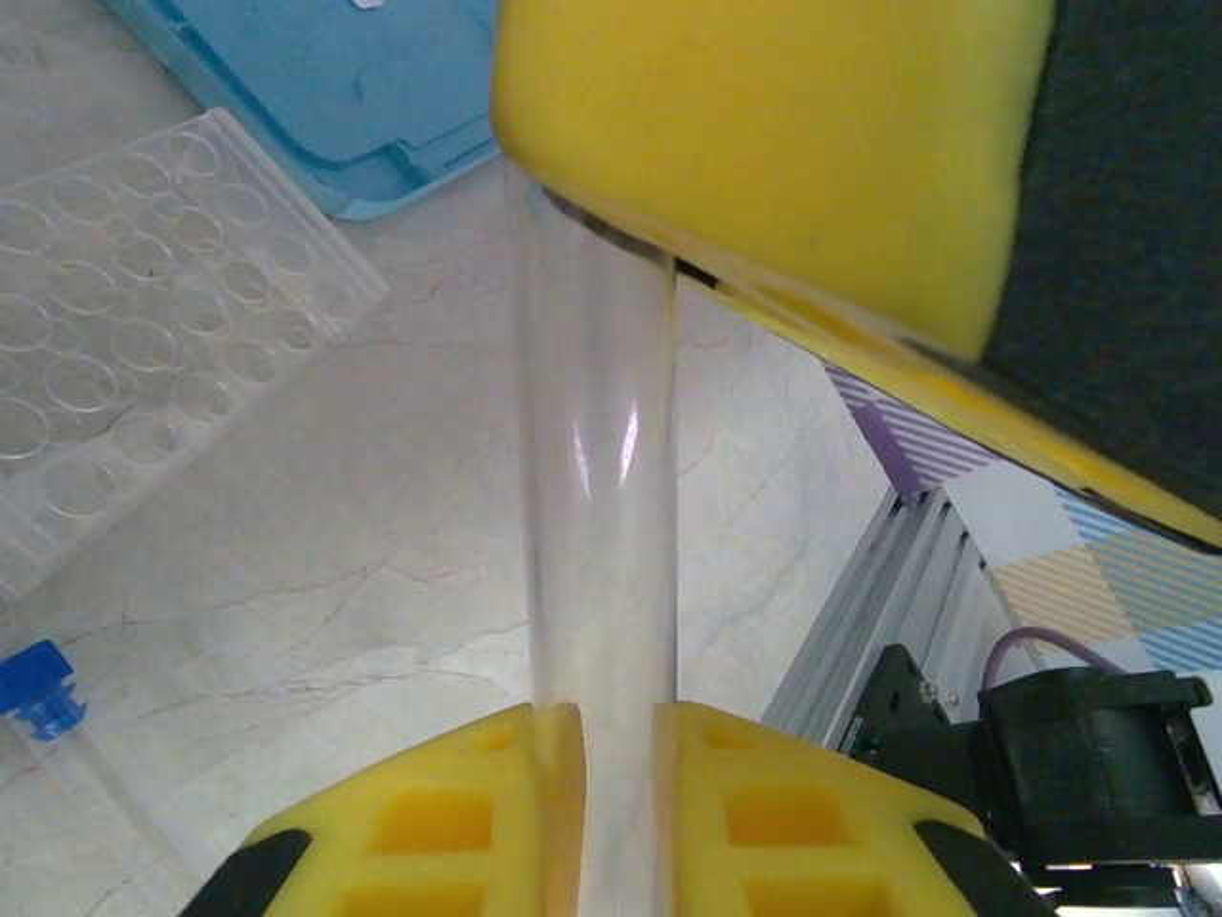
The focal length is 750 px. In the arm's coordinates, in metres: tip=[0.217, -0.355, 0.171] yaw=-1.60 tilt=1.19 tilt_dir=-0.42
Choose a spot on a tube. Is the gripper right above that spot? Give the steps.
Tube: at (596, 291)
Where the gripper would land: (190, 847)
Gap right in the image ~ -0.036 m, after correcting for the viewing angle (in raw pixels, the point is right of the landing spot)
Gap up in the image ~ 0.024 m
Image right, in the arm's axes = (cos(yaw), sin(yaw)) = (cos(-1.60), sin(-1.60)) = (-0.029, -1.000)
Image up, in the arm's axes = (-sin(yaw), cos(yaw)) = (1.000, -0.029)
Move = gap right * image right + gap up * image up = -0.036 * (-0.029, -1.000) + 0.024 * (1.000, -0.029) = (0.025, 0.035) m
Goal = tip + move = (0.217, -0.355) + (0.025, 0.035) = (0.242, -0.320) m
Distance to move = sqrt(0.025**2 + 0.035**2) = 0.043 m
Lined up (within 0.02 m)? 0.043 >= 0.02, so no
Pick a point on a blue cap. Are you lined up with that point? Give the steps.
Blue cap: at (35, 673)
Where the gripper would land: (190, 847)
Gap right in the image ~ -0.046 m
Gap up in the image ~ 0.031 m
Image right, in the arm's axes = (cos(yaw), sin(yaw)) = (cos(-1.60), sin(-1.60)) = (-0.029, -1.000)
Image up, in the arm's axes = (-sin(yaw), cos(yaw)) = (1.000, -0.029)
Move = gap right * image right + gap up * image up = -0.046 * (-0.029, -1.000) + 0.031 * (1.000, -0.029) = (0.032, 0.045) m
Goal = tip + move = (0.217, -0.355) + (0.032, 0.045) = (0.249, -0.310) m
Distance to move = sqrt(0.032**2 + 0.045**2) = 0.055 m
Lined up (within 0.02 m)? 0.055 >= 0.02, so no
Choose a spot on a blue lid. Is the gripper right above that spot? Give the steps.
Blue lid: at (363, 94)
Where the gripper would land: (190, 847)
Gap right in the image ~ -0.016 m, after correcting for the viewing angle (in raw pixels, the point is right of the landing spot)
Gap up in the image ~ 0.284 m
Image right, in the arm's axes = (cos(yaw), sin(yaw)) = (cos(-1.60), sin(-1.60)) = (-0.029, -1.000)
Image up, in the arm's axes = (-sin(yaw), cos(yaw)) = (1.000, -0.029)
Move = gap right * image right + gap up * image up = -0.016 * (-0.029, -1.000) + 0.284 * (1.000, -0.029) = (0.284, 0.008) m
Goal = tip + move = (0.217, -0.355) + (0.284, 0.008) = (0.501, -0.347) m
Distance to move = sqrt(0.284**2 + 0.008**2) = 0.284 m
Lined up (within 0.02 m)? 0.284 >= 0.02, so no
